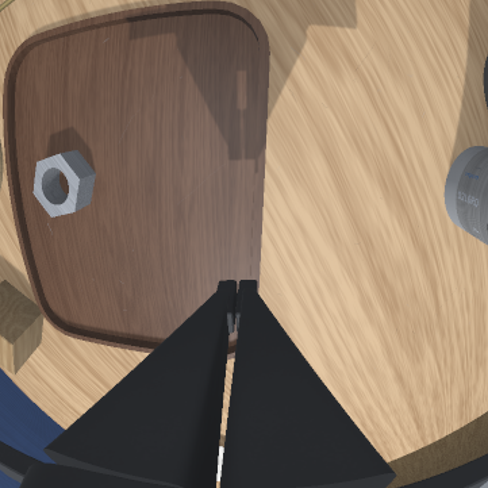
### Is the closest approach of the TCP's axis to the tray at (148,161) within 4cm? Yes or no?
No.

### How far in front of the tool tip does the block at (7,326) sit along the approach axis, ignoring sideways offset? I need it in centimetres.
Close to 2.8cm.

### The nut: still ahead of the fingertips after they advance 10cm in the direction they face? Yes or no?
No.

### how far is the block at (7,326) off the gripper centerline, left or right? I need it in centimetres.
My estimate is 20.7cm left.

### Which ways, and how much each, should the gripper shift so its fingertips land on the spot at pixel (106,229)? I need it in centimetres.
To get to the spot at pixel (106,229): 9.8cm left, 0.2cm up and 6.7cm forward.

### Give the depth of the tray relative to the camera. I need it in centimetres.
16.9cm or so.

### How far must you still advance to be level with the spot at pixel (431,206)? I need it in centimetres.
I'd say 6.7cm.

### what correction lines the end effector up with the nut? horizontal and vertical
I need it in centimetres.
That's 13.3cm left and 3.5cm up.

